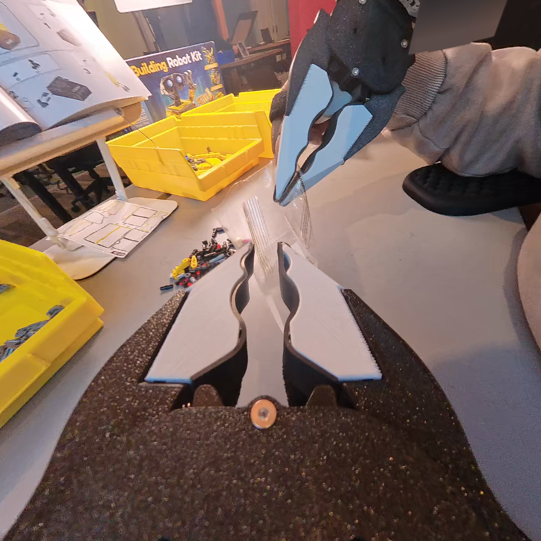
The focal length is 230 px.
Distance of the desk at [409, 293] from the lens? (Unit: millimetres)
About 231 millimetres
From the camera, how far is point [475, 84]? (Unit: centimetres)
About 24.5 centimetres
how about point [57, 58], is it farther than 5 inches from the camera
Yes
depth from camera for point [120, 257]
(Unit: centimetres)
About 35.8 centimetres
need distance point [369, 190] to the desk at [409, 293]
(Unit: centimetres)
About 21.7 centimetres
